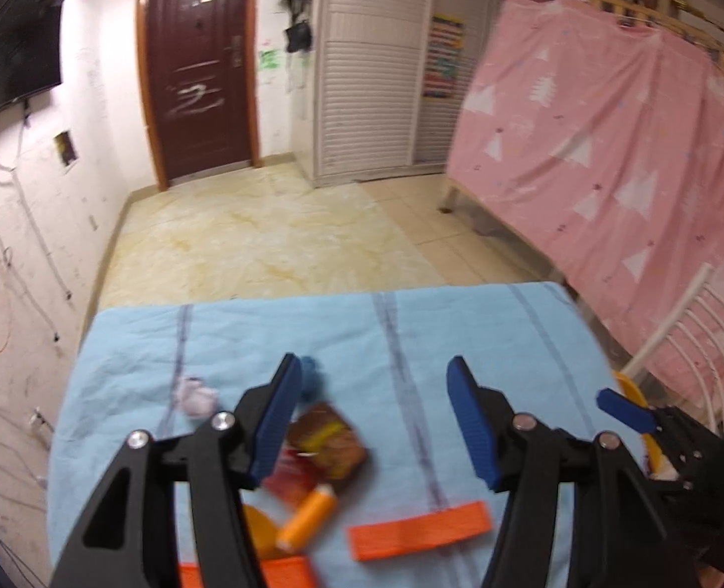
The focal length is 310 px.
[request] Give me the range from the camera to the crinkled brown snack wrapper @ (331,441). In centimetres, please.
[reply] 18.1 cm.
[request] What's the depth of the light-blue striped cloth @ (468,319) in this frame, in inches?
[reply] 11.8 in.
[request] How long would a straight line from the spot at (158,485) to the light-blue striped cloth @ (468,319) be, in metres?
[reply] 0.296 m.
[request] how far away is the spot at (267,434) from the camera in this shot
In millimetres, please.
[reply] 76 mm.
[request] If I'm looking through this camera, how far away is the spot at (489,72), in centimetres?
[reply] 123.0 cm.
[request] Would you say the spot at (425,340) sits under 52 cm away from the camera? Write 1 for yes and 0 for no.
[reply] 1
